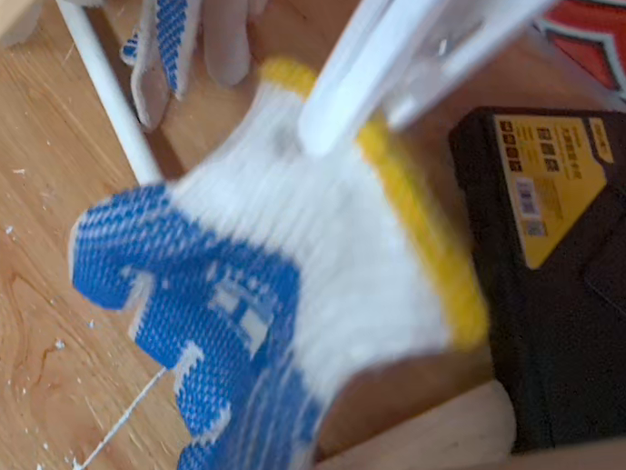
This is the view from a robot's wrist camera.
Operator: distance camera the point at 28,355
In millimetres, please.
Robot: 281
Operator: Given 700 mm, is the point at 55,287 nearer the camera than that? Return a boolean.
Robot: True
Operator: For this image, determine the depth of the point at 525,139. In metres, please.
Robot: 0.376
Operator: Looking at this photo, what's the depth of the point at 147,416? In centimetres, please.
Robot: 29.1
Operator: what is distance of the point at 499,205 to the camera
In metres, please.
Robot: 0.361
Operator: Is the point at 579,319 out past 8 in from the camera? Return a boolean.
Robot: True
